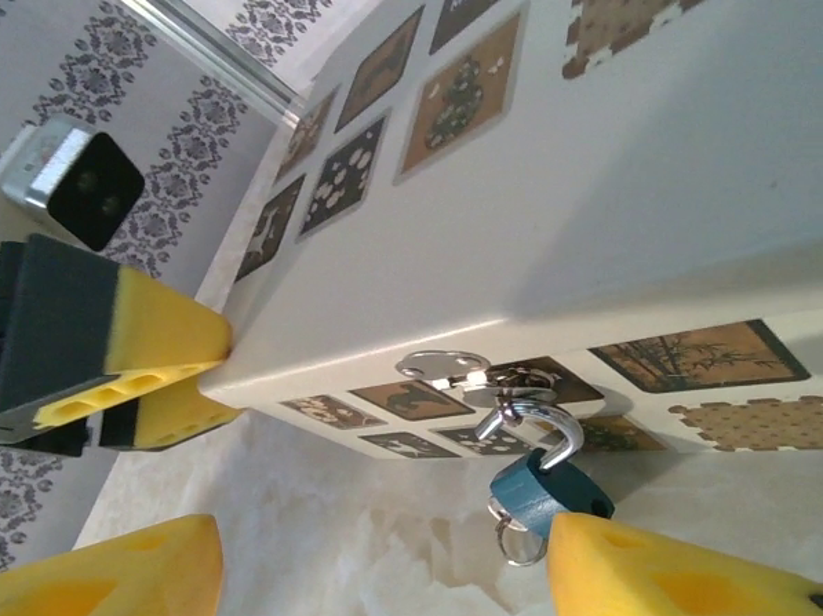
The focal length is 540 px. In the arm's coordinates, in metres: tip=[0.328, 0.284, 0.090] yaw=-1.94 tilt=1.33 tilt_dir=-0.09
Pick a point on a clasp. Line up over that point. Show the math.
Clasp: pixel (472, 372)
Going straight down, the gripper lands at: (385, 541)
Offset right in the picture ≈ 0.016 m
Offset up in the picture ≈ 0.033 m
Picture right, in the arm's axes = (cos(yaw), sin(yaw)) = (cos(-1.94), sin(-1.94)) = (-0.361, -0.933)
Picture up, in the arm's axes = (-sin(yaw), cos(yaw)) = (0.933, -0.361)
Move = offset right × picture right + offset up × picture up = 0.016 × (-0.361, -0.933) + 0.033 × (0.933, -0.361) = (0.025, -0.027) m
Target = tip + move = (0.328, 0.284) + (0.025, -0.027) = (0.353, 0.257) m
Length of the move = √(0.025² + (-0.027)²) = 0.037 m
Lined up already (within 0.02 m)? 0.037 ≥ 0.02, so no
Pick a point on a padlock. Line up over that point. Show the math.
Padlock: pixel (545, 492)
Going straight down, the gripper lands at: (385, 541)
Offset right in the picture ≈ 0.003 m
Offset up in the picture ≈ 0.025 m
Picture right, in the arm's axes = (cos(yaw), sin(yaw)) = (cos(-1.94), sin(-1.94)) = (-0.361, -0.933)
Picture up, in the arm's axes = (-sin(yaw), cos(yaw)) = (0.933, -0.361)
Move = offset right × picture right + offset up × picture up = 0.003 × (-0.361, -0.933) + 0.025 × (0.933, -0.361) = (0.022, -0.012) m
Target = tip + move = (0.328, 0.284) + (0.022, -0.012) = (0.350, 0.272) m
Length of the move = √(0.022² + (-0.012)²) = 0.025 m
Lined up already (within 0.02 m)? 0.025 ≥ 0.02, so no
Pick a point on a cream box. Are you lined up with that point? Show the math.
Cream box: pixel (603, 207)
Going straight down, the gripper lands at: (385, 541)
Offset right in the picture ≈ 0.056 m
Offset up in the picture ≈ 0.031 m
Picture right, in the arm's axes = (cos(yaw), sin(yaw)) = (cos(-1.94), sin(-1.94)) = (-0.361, -0.933)
Picture up, in the arm's axes = (-sin(yaw), cos(yaw)) = (0.933, -0.361)
Move = offset right × picture right + offset up × picture up = 0.056 × (-0.361, -0.933) + 0.031 × (0.933, -0.361) = (0.009, -0.063) m
Target = tip + move = (0.328, 0.284) + (0.009, -0.063) = (0.337, 0.221) m
Length of the move = √(0.009² + (-0.063)²) = 0.064 m
Lined up (within 0.02 m)? 0.064 ≥ 0.02, so no
